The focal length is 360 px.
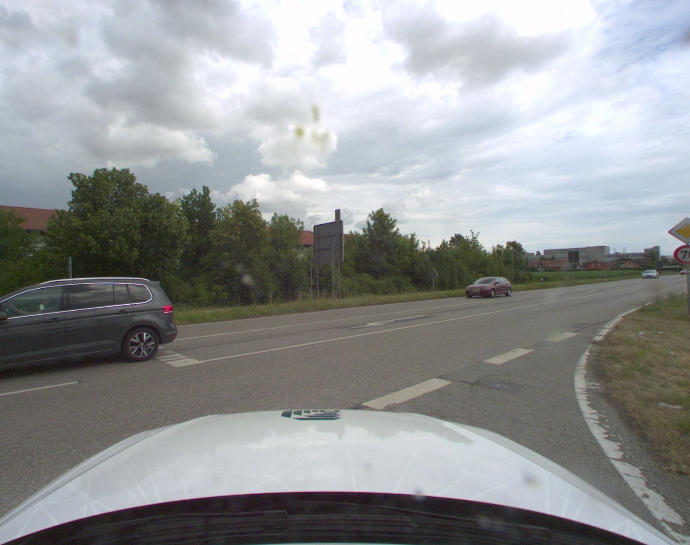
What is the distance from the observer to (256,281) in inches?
926

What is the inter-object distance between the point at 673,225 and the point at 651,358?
28.9 ft

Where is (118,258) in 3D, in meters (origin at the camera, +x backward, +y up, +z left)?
(-17.67, 0.73, 11.90)

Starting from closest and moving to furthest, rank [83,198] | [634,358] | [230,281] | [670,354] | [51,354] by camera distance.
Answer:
[51,354], [634,358], [670,354], [83,198], [230,281]

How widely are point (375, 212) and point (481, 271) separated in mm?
19447

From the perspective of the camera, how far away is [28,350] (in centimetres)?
540

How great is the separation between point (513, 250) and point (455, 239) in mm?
9207

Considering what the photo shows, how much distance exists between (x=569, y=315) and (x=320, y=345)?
988cm

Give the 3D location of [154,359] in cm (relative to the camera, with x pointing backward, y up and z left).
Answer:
(-684, -173, 385)

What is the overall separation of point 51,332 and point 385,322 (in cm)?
953

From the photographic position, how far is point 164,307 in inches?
277

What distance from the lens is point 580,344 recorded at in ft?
26.3

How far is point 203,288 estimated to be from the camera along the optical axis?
21.6 meters

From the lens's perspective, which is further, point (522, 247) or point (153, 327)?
point (522, 247)

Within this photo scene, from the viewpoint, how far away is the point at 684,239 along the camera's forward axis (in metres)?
12.3

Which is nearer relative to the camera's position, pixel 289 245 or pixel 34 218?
pixel 289 245

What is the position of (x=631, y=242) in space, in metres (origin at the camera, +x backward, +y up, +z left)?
(-12.93, 0.97, -9.24)

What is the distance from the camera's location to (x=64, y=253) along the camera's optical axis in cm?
1697

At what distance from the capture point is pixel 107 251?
60.2ft

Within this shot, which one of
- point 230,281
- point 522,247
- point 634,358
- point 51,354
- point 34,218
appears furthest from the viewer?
point 522,247

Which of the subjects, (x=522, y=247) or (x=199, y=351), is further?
(x=522, y=247)

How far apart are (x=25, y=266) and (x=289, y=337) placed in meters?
20.4

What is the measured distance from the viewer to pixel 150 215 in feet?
61.9
